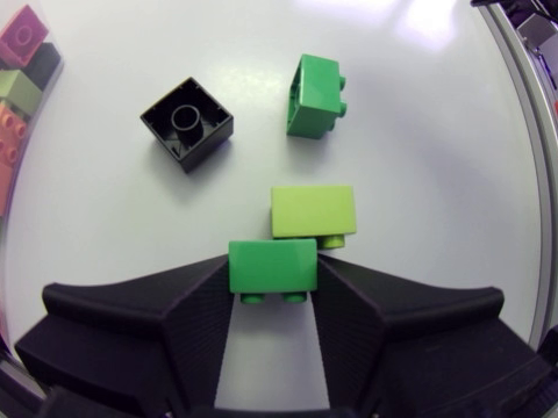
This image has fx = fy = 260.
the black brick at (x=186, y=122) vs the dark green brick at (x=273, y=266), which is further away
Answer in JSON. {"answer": "black brick"}
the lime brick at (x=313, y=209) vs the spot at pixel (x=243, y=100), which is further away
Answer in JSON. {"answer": "spot at pixel (x=243, y=100)"}
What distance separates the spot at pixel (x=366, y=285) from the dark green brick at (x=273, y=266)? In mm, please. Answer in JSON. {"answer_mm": 37}
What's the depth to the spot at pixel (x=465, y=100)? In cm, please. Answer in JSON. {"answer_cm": 16.8}
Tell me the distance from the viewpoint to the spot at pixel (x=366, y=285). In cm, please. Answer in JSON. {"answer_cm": 6.2}
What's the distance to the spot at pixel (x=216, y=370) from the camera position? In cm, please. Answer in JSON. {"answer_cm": 7.5}
